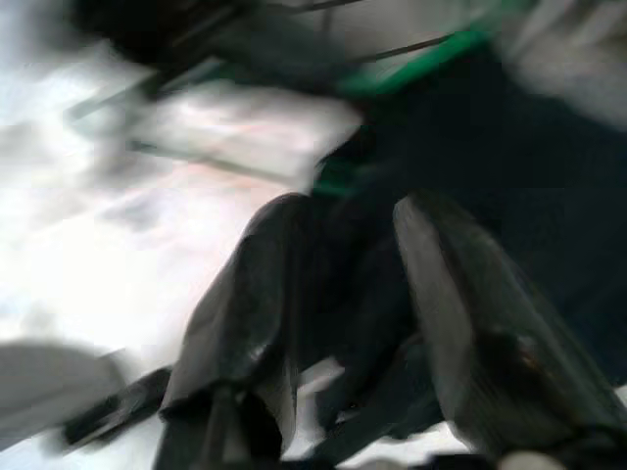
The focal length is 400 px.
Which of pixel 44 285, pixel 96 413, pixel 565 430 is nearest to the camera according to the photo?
pixel 565 430

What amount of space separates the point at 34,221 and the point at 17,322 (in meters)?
0.224

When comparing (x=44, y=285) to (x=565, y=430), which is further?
(x=44, y=285)

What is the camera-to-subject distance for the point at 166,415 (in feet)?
0.253

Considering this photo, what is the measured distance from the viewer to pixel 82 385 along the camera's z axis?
1.333 ft

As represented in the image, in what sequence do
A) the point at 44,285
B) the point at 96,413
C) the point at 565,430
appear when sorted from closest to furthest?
the point at 565,430 → the point at 96,413 → the point at 44,285

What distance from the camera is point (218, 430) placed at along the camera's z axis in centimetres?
7.0

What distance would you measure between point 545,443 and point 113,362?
0.509 m

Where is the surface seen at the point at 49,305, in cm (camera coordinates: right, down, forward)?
(-54.9, 15.5, 82.1)

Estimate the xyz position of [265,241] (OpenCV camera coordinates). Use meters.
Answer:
(-0.009, 0.002, 0.074)

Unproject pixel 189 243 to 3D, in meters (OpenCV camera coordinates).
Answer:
(-0.279, 0.029, 0.888)

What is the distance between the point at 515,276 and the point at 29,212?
107.1cm

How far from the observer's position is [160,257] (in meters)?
0.872

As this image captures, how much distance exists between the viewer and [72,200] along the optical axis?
2.997 feet

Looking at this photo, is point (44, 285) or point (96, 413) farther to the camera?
point (44, 285)

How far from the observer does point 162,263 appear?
0.866 metres

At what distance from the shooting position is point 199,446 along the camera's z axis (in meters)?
0.070

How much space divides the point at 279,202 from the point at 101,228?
0.931 meters

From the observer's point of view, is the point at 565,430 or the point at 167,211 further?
the point at 167,211

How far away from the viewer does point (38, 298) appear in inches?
32.51

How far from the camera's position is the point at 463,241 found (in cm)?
7.2
